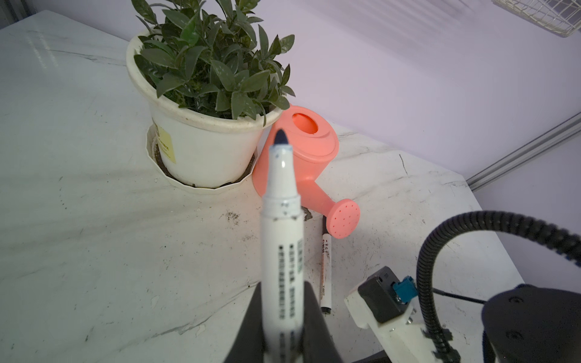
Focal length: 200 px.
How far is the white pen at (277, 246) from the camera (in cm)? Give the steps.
Physical size ≈ 1.2 cm
Endpoints: (260, 246), (303, 246)
Size in the image = 303 − 260 = 43 px
Distance = focal length × physical size ÷ size in the image = 200 × 1.2 ÷ 43 = 5.6 cm
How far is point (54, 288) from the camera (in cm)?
19.2
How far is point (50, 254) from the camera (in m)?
0.204
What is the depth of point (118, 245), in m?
0.228
